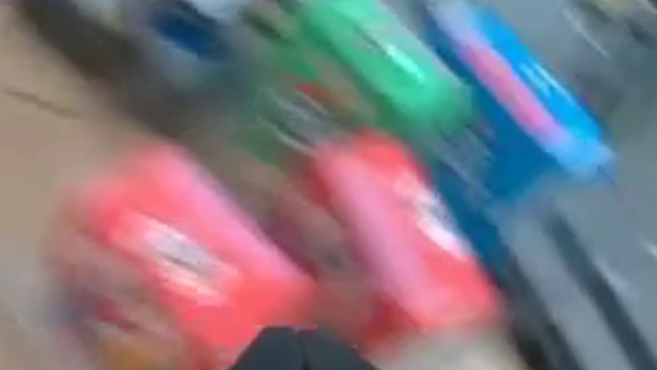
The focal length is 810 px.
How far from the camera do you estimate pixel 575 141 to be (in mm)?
339

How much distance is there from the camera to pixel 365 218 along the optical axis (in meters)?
0.276

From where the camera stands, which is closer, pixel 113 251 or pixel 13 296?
pixel 113 251

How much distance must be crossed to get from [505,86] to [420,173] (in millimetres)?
74

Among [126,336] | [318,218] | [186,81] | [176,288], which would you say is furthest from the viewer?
[186,81]

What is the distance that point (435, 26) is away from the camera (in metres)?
0.348

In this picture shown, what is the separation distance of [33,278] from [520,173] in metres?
0.215

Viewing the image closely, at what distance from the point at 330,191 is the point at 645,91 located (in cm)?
219.9

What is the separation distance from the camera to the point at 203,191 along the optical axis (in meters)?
0.256

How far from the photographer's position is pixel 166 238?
244mm

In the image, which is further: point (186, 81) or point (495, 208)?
point (186, 81)

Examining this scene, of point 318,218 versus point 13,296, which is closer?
point 318,218

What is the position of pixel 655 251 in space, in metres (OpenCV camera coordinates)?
(0.735, 0.153, 1.932)

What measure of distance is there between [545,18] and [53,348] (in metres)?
2.217

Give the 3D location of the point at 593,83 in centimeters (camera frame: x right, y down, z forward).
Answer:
(68.9, -26.4, 224.9)

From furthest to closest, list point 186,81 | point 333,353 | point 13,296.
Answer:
1. point 186,81
2. point 13,296
3. point 333,353

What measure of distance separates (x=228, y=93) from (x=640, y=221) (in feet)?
5.770

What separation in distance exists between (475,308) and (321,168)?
0.230 ft

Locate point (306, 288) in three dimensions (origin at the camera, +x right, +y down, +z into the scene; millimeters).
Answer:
(-8, 33, 253)

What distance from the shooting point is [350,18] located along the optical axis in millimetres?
331

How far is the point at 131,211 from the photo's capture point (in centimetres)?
24.5

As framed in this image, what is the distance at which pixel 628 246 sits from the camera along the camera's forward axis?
1.905 meters

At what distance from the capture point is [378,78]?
12.70 inches
